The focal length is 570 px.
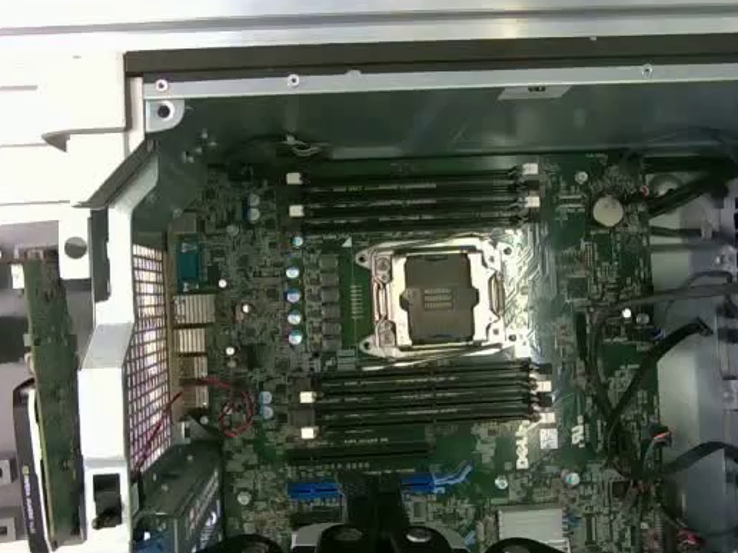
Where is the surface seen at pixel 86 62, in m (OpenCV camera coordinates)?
(-0.107, -0.081, 0.207)

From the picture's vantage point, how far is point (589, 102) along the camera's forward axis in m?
0.261

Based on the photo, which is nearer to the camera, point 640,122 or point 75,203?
point 75,203

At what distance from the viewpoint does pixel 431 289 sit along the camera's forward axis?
14.28 inches

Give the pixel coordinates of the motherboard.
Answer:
[316, 305]

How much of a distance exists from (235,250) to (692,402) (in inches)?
12.67

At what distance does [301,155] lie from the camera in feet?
1.089

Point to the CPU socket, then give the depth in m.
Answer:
(439, 297), 0.363 m

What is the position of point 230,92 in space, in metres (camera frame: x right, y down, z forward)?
(-0.053, -0.070, 0.213)

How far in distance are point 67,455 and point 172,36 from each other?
27.7 cm

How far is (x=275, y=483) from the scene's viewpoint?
354 mm

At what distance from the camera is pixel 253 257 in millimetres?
358

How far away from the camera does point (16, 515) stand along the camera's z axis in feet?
1.097

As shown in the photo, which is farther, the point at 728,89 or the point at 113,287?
the point at 728,89

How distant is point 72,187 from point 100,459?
103 millimetres

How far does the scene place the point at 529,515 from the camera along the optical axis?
358 millimetres

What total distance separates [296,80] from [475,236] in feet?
0.610

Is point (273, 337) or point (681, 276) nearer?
point (273, 337)

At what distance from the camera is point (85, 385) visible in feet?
0.665
